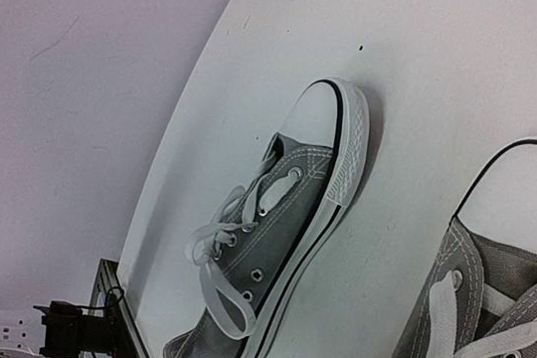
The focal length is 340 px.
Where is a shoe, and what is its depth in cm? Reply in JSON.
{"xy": [256, 248], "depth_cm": 23.4}
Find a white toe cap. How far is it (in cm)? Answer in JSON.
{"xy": [530, 205], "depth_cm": 11.8}
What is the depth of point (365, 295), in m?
0.218
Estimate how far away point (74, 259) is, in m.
0.602
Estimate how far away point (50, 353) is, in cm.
38.4
